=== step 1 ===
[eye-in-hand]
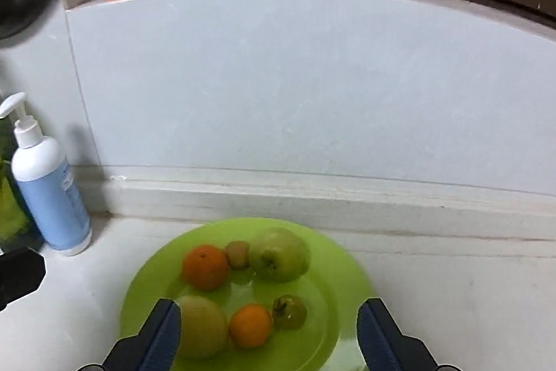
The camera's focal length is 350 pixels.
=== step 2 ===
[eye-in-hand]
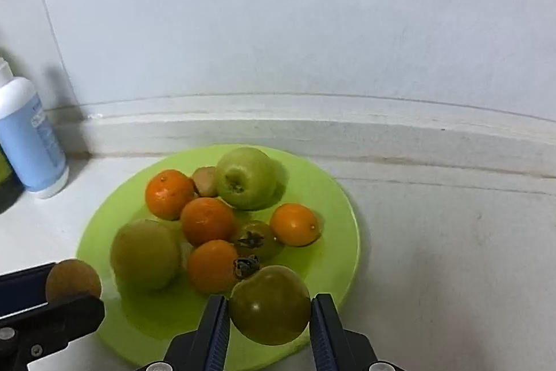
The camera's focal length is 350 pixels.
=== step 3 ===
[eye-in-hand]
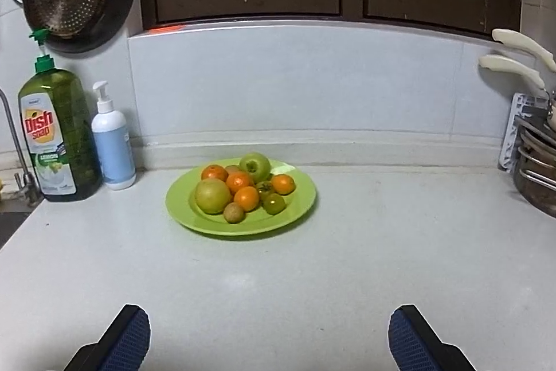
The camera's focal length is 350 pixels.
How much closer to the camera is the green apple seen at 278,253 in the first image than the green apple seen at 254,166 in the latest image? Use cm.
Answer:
24.5
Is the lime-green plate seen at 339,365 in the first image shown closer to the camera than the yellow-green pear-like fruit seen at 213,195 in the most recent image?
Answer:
Yes.
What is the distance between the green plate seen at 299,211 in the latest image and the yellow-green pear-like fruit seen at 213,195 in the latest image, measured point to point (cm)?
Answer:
11.9
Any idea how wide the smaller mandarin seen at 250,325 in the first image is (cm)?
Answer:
3.6
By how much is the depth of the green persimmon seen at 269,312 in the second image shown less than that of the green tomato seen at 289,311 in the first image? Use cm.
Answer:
16.8
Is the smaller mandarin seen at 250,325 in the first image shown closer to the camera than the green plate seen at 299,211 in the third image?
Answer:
Yes.
